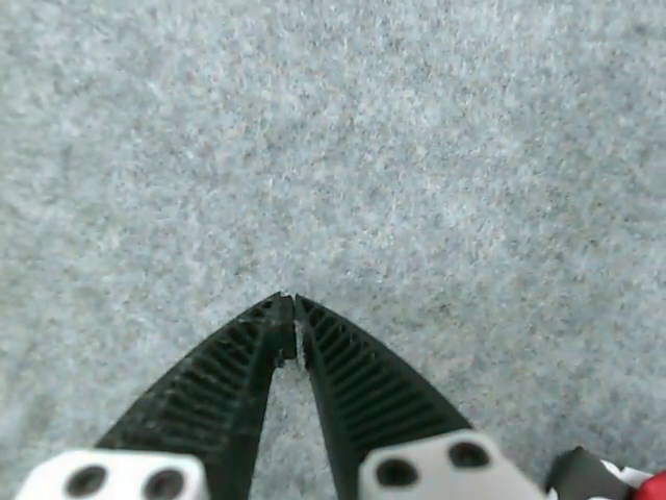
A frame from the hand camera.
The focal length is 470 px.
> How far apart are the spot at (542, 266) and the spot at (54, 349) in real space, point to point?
around 14.1 cm
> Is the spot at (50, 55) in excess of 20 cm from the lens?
no
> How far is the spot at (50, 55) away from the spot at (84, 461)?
around 10.3 cm
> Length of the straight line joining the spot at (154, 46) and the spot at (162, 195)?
around 3.9 cm
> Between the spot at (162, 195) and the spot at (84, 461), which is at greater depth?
the spot at (162, 195)
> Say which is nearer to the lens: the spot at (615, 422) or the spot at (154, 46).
the spot at (154, 46)
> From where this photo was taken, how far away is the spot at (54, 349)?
around 12.8 cm
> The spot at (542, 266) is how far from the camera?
around 14.2 cm
